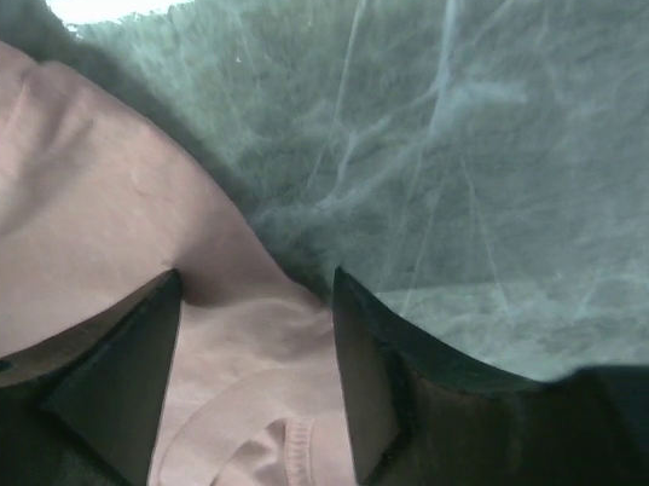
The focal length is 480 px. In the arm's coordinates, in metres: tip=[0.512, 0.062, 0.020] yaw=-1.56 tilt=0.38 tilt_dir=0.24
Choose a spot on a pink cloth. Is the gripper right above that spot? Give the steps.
Pink cloth: at (33, 200)
Going straight down, the gripper lands at: (255, 281)
Error right in the picture ≈ -0.063 m
Error up in the picture ≈ 0.029 m
Picture right, in the arm's axes = (cos(yaw), sin(yaw)) = (cos(-1.56), sin(-1.56)) = (0.011, -1.000)
Picture up, in the arm's axes = (-sin(yaw), cos(yaw)) = (1.000, 0.011)
Move = error right × picture right + error up × picture up = -0.063 × (0.011, -1.000) + 0.029 × (1.000, 0.011) = (0.028, 0.063) m
New position = tip + move = (0.512, 0.062) + (0.028, 0.063) = (0.540, 0.125) m
Distance to move = √(0.028² + 0.063²) = 0.069 m
Lined up (within 0.02 m)? 0.069 ≥ 0.02, so no
